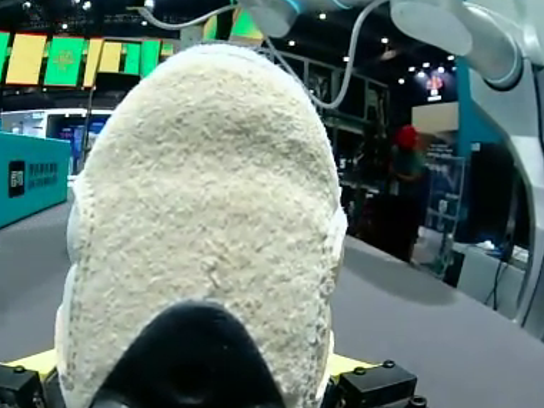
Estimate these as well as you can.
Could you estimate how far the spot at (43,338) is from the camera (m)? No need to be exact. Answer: Close to 0.12 metres.
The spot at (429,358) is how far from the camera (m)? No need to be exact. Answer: Close to 0.17 metres.
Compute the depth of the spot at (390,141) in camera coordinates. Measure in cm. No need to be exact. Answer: 270 centimetres, roughly.
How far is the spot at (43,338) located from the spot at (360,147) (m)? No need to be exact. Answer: Around 2.79 metres.
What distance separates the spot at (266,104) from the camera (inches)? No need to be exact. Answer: Around 3 inches.
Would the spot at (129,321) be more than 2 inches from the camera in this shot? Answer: Yes
